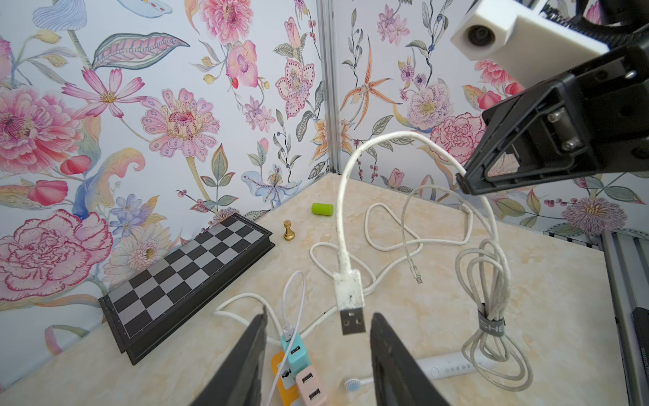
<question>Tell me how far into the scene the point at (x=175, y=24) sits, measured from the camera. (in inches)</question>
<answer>16.9 inches.</answer>
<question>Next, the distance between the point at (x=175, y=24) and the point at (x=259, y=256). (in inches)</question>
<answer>18.7 inches.</answer>
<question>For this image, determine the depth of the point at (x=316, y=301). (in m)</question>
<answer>0.440 meters.</answer>
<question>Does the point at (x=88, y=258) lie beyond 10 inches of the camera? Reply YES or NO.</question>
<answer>YES.</answer>
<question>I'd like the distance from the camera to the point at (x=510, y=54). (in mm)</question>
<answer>169 millimeters.</answer>
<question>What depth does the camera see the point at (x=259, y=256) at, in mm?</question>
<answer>542 millimeters.</answer>
